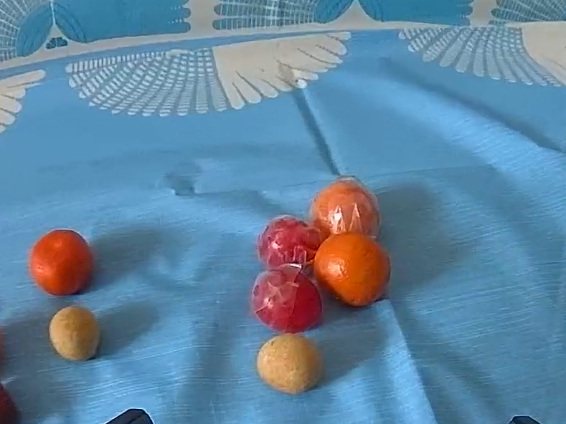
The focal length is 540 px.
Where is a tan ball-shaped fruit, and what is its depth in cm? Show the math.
Location: (288, 362)
Opposite edges: (256, 364), (321, 364)
Apparent span = 321 - 256 = 65 px
True span ≈ 2.8 cm
Depth = focal length · true span / apparent span = 540 · 2.8 / 65 = 23.3 cm
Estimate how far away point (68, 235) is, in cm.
26.3
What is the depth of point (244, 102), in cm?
39.2
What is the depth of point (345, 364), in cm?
23.7
